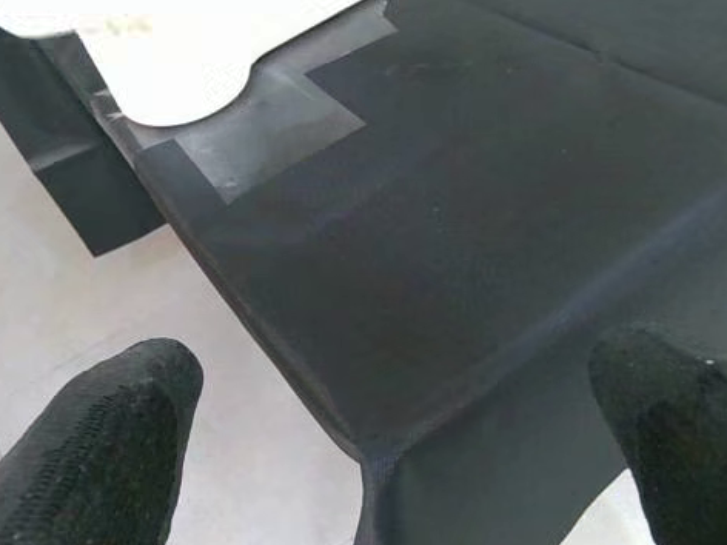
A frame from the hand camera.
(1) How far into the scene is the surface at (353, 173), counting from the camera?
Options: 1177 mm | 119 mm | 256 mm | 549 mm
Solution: 256 mm
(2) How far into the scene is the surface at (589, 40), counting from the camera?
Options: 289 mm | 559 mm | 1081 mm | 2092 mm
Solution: 289 mm
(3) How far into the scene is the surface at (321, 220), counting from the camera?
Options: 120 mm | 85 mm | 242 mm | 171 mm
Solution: 242 mm
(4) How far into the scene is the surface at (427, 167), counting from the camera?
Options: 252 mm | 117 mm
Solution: 252 mm
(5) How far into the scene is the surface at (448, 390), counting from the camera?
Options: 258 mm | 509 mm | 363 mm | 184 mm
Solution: 184 mm
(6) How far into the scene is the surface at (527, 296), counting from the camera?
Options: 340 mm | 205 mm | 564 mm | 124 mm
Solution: 205 mm
